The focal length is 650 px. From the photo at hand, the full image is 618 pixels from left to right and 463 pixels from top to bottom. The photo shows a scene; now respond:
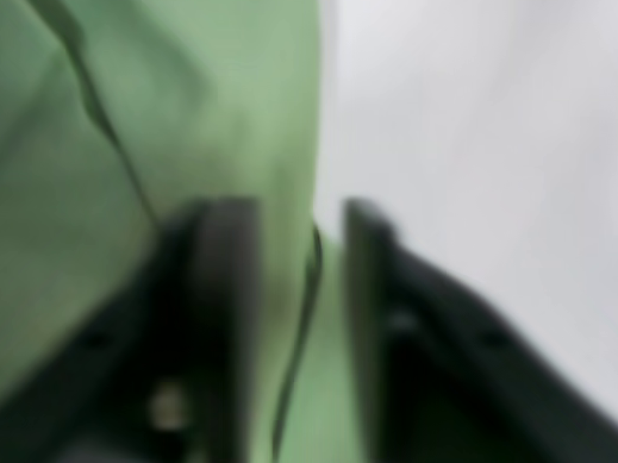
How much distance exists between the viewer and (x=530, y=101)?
0.208 metres

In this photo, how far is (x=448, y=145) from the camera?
206 mm

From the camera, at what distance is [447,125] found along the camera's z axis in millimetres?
207

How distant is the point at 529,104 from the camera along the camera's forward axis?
20.8 centimetres

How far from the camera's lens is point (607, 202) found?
20.5cm
